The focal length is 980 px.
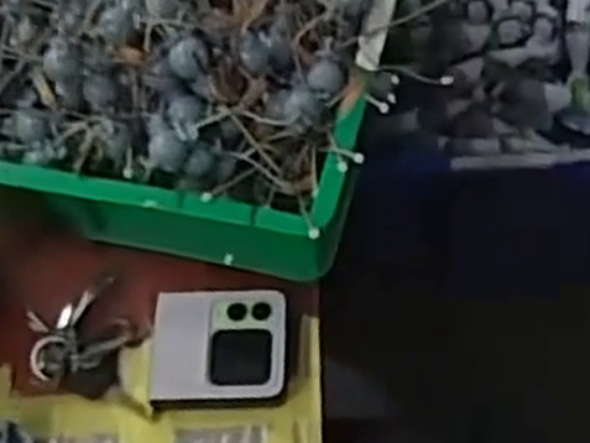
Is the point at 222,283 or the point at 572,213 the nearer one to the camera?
the point at 222,283

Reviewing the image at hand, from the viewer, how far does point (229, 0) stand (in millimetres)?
731

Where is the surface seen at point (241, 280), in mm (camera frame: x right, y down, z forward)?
(-37, 41, 686)

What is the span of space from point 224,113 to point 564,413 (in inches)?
32.63

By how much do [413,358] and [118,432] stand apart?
0.700m

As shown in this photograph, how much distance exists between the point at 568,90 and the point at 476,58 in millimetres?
109

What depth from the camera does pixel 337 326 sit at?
50.00 inches

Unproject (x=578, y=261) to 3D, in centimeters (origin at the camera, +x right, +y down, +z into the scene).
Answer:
(37.6, 5.3, 129.3)

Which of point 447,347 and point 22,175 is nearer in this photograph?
point 22,175

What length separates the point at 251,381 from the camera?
0.644 meters

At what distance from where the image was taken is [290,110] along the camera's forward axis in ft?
2.171

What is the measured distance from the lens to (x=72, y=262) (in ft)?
2.382

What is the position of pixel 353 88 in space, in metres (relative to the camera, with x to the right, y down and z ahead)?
(0.040, -0.091, 0.671)

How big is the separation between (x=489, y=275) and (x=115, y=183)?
29.29 inches

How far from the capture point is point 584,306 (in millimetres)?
1308

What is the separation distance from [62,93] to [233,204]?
17.2 centimetres

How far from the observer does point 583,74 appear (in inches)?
43.49

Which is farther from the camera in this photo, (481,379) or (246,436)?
(481,379)

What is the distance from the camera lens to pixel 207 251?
0.699 meters

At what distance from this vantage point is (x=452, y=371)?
1.302m

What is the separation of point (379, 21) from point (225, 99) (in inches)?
5.20
